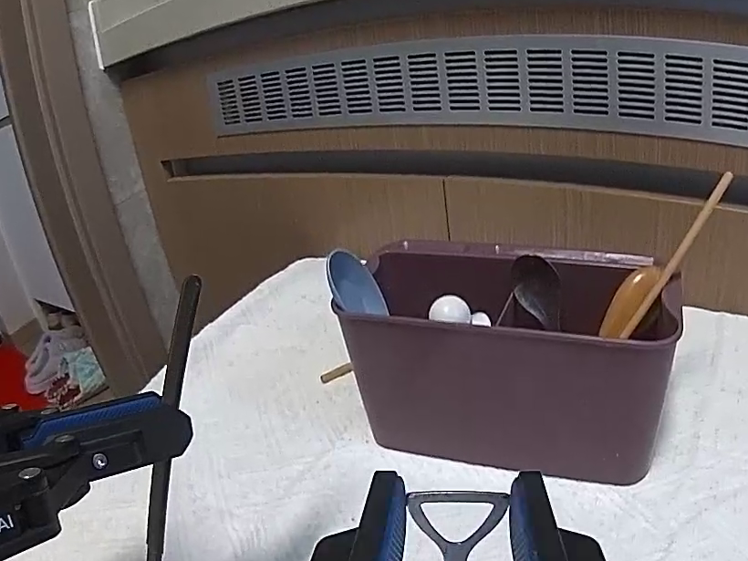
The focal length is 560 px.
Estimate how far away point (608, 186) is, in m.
0.46
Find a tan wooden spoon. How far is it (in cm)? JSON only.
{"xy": [629, 290], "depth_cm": 30.5}
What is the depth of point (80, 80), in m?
0.57
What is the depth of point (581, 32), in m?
0.38
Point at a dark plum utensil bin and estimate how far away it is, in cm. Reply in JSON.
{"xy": [515, 399], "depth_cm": 29.9}
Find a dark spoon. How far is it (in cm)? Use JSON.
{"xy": [535, 290], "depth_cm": 33.3}
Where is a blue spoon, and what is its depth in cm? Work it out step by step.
Position in the image: (356, 281)
Edges: (347, 252), (362, 315)
Apparent span = sqrt((362 - 347)^2 + (315 - 252)^2) = 65 px
Actual span ≈ 3.7 cm
Depth = focal length * actual span / apparent span = 560 * 3.7 / 65 = 31.9 cm
